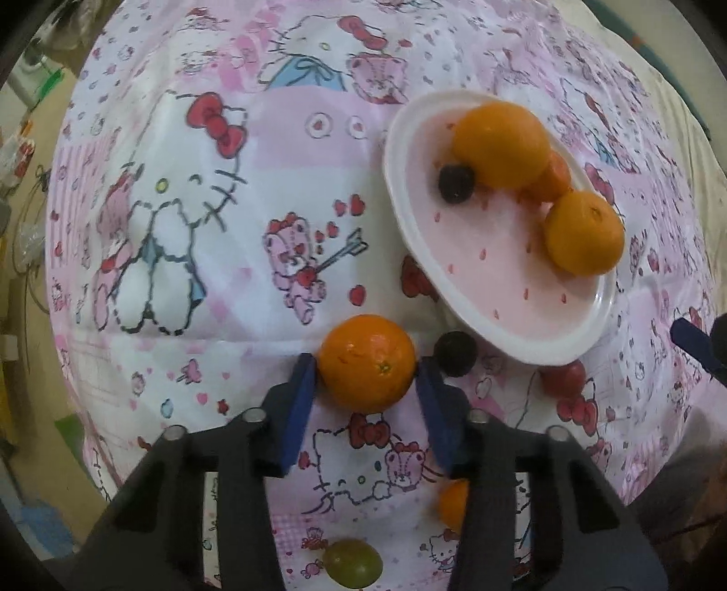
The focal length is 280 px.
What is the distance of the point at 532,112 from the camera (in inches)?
7.45

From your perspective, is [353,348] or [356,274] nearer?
[353,348]

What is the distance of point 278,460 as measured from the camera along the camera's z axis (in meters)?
0.062

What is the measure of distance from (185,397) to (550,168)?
0.248 meters

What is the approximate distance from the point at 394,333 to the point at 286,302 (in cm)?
5.0

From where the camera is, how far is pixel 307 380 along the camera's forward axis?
0.101m

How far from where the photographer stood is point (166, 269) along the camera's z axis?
9.9cm

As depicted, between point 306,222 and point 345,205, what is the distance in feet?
0.069

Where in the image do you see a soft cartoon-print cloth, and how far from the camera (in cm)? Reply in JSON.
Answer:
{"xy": [182, 255], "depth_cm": 10.2}

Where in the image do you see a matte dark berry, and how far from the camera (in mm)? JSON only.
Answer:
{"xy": [455, 182], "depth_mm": 148}

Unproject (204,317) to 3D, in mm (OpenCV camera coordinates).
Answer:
(-67, 11, 104)

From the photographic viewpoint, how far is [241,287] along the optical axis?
113 mm

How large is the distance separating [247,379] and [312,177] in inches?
4.03

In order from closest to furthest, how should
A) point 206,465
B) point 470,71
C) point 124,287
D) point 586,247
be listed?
point 206,465
point 124,287
point 586,247
point 470,71

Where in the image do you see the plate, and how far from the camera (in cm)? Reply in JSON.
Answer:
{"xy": [409, 218], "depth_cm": 12.7}

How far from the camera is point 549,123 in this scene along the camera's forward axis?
0.624ft

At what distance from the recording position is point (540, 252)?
0.168 meters

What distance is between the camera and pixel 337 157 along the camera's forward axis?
0.136 m

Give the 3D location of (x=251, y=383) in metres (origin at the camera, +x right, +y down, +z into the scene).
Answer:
(-0.049, 0.040, 0.111)
